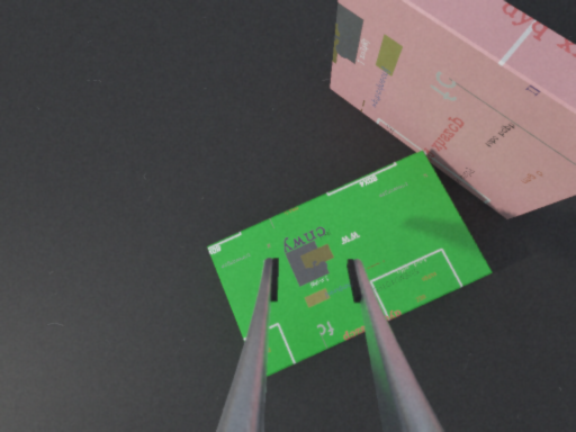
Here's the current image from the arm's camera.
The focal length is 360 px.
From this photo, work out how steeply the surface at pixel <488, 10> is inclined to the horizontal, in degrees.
0
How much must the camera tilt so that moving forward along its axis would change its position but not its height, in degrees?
78
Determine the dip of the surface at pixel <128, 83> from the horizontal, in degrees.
0
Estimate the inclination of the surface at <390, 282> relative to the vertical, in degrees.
90
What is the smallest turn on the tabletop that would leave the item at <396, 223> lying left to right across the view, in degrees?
24
